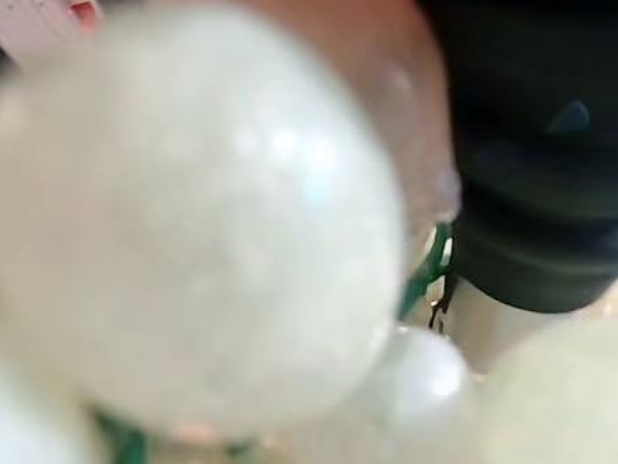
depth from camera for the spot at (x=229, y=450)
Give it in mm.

57

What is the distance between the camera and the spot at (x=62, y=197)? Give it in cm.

7.8

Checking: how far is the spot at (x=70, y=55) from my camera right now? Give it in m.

0.064

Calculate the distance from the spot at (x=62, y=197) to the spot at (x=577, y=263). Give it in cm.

8.8

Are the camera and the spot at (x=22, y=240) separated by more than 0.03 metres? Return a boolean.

true

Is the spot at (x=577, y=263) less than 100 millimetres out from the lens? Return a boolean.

true

